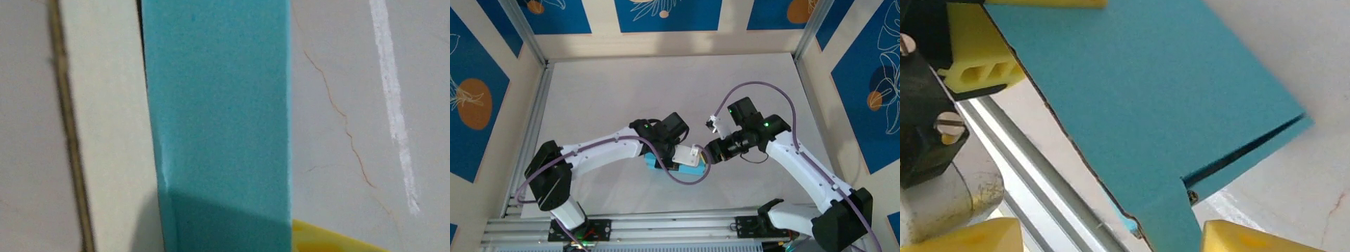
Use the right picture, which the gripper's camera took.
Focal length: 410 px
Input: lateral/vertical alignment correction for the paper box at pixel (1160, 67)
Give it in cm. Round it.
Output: Right by 2 centimetres, up by 1 centimetre
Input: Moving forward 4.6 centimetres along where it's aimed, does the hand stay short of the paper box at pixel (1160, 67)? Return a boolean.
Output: True
